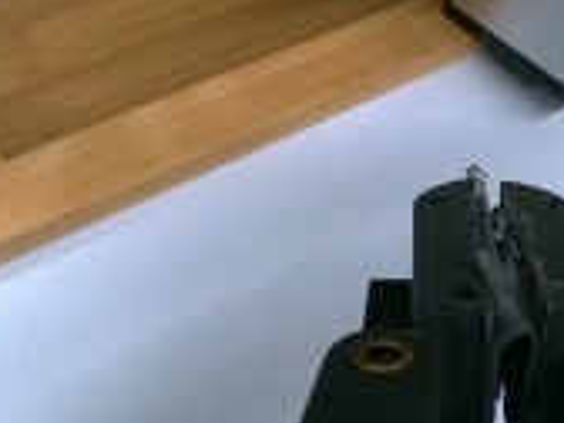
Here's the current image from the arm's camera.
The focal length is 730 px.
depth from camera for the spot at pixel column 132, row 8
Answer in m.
0.221
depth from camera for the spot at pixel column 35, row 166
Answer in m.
0.189
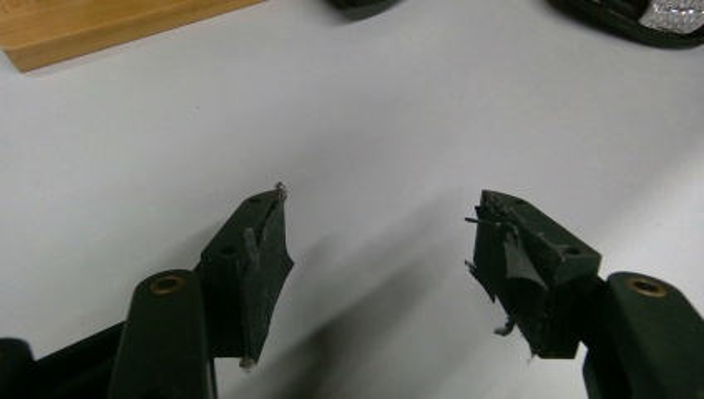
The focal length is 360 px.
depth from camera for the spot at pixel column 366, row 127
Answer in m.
0.149
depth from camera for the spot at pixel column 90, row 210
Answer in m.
0.116
